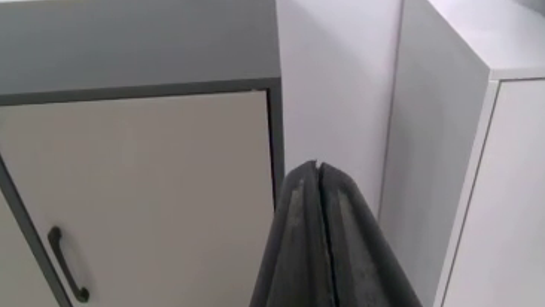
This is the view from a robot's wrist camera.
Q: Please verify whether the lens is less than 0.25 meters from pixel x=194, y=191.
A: nope
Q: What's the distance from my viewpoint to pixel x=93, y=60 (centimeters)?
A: 44 centimeters
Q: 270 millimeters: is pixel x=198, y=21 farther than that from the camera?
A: yep
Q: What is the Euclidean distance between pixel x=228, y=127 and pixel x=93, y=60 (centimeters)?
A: 14 centimeters
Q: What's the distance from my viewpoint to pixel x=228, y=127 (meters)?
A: 0.41 meters
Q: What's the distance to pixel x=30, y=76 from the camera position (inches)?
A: 17 inches
